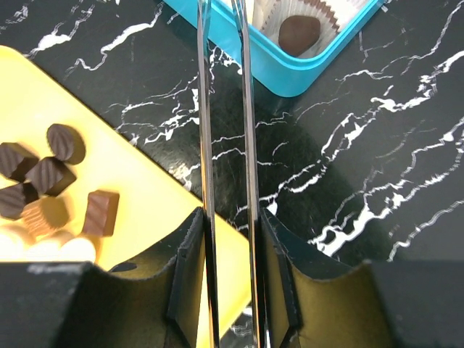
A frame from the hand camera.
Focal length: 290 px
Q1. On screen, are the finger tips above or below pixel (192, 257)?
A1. Above.

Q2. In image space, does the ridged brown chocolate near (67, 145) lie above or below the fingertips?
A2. Above.

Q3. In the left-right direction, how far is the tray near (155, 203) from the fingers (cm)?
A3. Left by 6.3 centimetres.

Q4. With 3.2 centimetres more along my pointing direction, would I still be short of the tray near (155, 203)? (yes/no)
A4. Yes.

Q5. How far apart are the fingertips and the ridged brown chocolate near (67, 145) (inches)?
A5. 6.3 inches.

